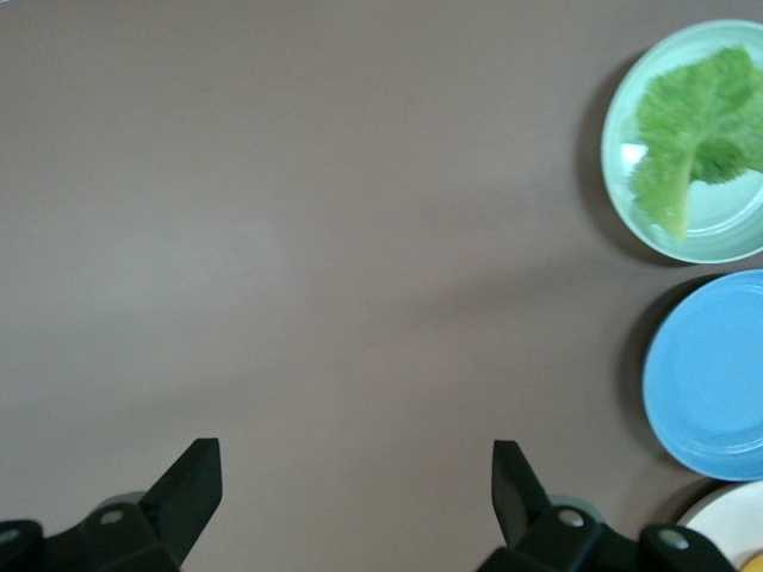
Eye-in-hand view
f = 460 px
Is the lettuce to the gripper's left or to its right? Right.
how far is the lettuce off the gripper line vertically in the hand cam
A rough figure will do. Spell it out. Twenty centimetres up.
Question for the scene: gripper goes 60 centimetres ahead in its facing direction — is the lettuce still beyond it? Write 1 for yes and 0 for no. 0
